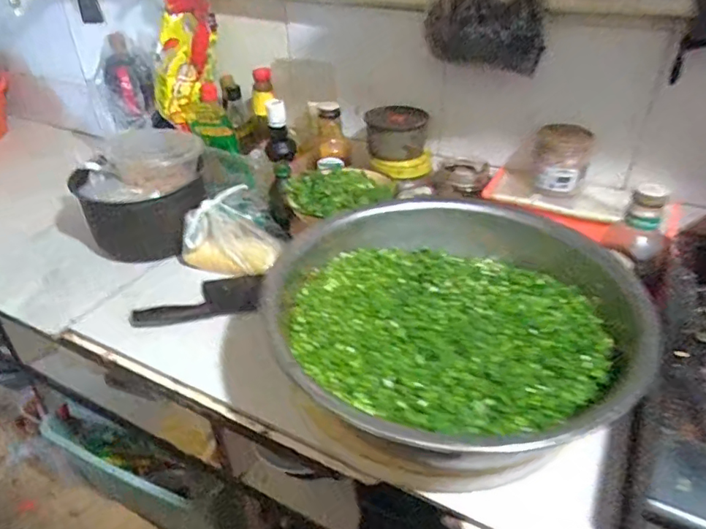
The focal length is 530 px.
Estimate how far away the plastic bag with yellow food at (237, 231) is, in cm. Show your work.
Edge pixels: (182, 242), (285, 242)
True size ≈ 17.9 cm
Apparent size = 285 − 182 = 103 px
Depth = focal length × true size ÷ apparent size = 530 × 17.9 ÷ 103 = 92.1 cm
